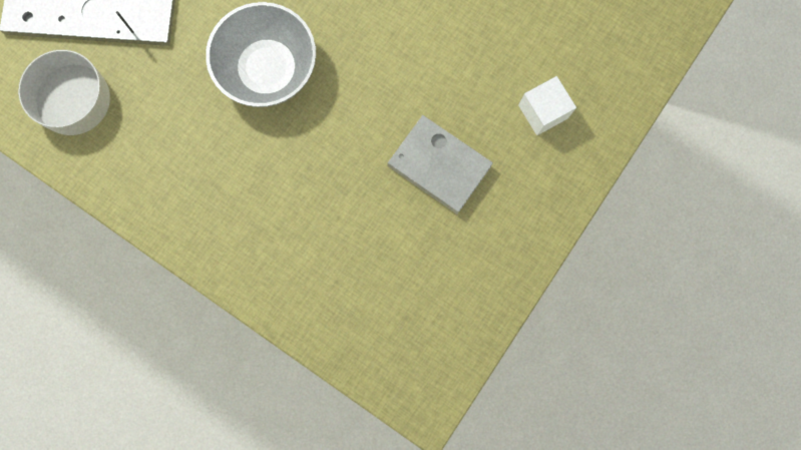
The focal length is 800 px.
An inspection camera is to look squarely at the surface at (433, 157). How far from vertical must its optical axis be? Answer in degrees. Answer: approximately 0°
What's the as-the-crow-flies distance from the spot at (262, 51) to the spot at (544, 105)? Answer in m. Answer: approximately 0.332 meters
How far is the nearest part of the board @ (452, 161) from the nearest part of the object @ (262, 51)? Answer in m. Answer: approximately 0.126 meters
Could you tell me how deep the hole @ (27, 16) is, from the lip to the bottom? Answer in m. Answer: approximately 0.010 meters
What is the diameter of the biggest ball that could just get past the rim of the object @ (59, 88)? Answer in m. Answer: approximately 0.088 meters
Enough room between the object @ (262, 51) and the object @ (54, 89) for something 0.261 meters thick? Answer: no
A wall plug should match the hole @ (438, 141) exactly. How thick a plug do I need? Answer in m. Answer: approximately 0.017 meters
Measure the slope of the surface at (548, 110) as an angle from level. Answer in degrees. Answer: approximately 0°
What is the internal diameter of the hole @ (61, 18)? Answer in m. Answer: approximately 0.009 meters
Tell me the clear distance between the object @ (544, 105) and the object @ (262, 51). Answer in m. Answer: approximately 0.236 meters
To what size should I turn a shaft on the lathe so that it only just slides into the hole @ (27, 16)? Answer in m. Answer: approximately 0.014 meters
